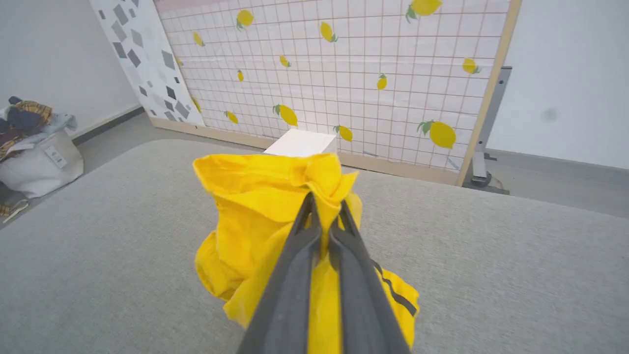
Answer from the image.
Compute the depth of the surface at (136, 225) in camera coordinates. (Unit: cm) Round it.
35 cm
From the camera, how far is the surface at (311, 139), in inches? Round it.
38 in
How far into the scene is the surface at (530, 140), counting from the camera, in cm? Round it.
82 cm
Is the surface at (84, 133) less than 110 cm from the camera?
no
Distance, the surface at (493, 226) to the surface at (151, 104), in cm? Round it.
172 cm
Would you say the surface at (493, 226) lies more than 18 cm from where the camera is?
yes
